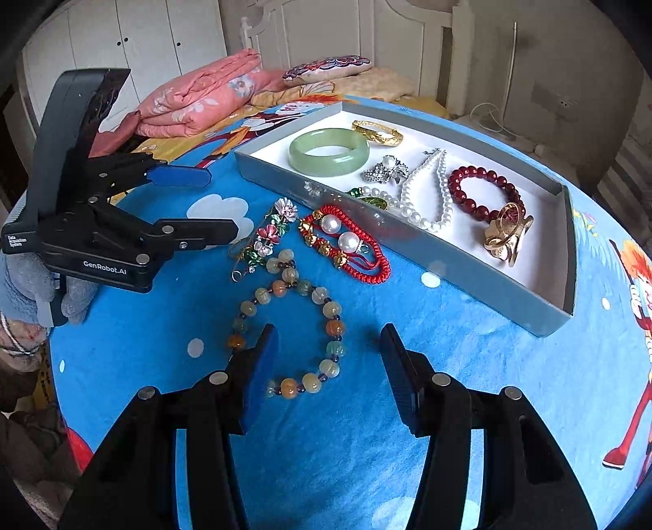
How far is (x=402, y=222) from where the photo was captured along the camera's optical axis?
0.137 metres

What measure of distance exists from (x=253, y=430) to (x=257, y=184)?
20.4cm

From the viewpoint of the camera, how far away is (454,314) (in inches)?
5.20

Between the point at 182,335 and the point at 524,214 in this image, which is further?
the point at 524,214

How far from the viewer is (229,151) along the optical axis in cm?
28.2

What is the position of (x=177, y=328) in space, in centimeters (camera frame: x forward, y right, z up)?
(14.0, -9.9, -3.8)

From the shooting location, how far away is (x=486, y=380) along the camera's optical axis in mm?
106

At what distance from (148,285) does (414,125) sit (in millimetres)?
294

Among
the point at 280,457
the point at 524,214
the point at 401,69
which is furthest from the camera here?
the point at 401,69

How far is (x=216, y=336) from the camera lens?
0.446 feet

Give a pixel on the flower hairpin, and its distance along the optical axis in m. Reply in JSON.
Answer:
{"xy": [265, 236], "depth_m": 0.166}

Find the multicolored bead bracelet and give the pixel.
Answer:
(326, 310)

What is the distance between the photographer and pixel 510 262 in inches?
5.35

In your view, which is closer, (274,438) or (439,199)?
(274,438)

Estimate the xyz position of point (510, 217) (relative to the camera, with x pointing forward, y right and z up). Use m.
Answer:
(0.146, 0.134, 0.039)

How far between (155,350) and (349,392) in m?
0.126

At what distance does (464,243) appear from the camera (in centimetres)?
16.0

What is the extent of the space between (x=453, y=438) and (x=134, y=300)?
217 millimetres

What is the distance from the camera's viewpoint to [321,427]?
0.104 meters
